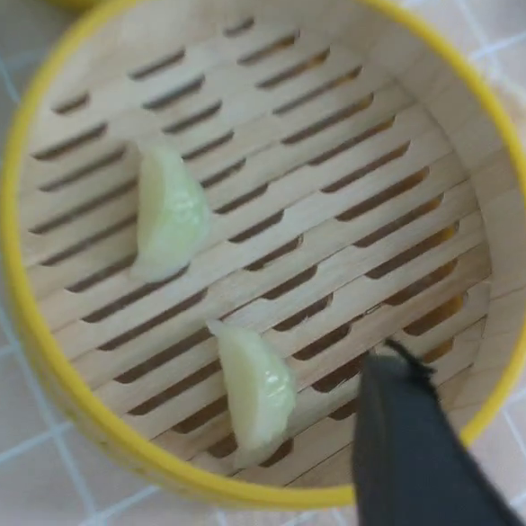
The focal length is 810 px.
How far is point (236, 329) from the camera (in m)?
0.320
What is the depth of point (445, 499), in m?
0.077
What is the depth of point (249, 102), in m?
0.355
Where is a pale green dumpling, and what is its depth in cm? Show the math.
Pixel: (174, 212)
Edge pixels: (168, 276), (178, 153)
Size in pixels = √((178 - 168)² + (276 - 153)²) = 123 px
Real size ≈ 5.0 cm
Depth = focal length · real size / size in pixels = 810 · 5.0 / 123 = 32.9 cm
